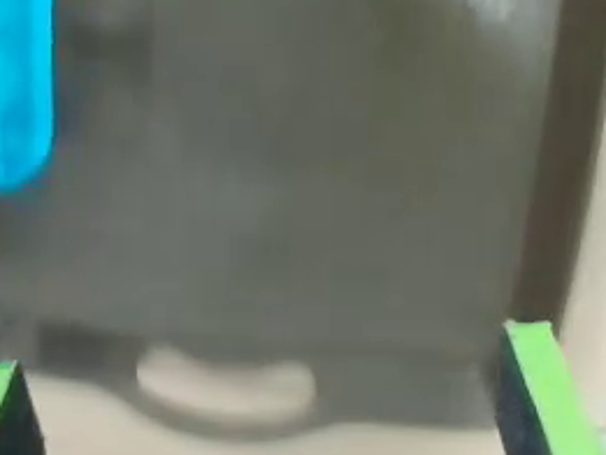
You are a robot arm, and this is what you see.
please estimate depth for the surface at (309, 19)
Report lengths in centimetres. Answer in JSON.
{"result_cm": 33.2}
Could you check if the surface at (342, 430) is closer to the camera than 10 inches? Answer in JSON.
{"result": false}
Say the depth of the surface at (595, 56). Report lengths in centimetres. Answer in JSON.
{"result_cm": 31.1}
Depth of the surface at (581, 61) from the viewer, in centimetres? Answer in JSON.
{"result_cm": 31.9}
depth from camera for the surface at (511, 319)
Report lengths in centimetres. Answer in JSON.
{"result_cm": 37.9}
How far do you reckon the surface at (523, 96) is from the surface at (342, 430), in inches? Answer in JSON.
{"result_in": 7.3}
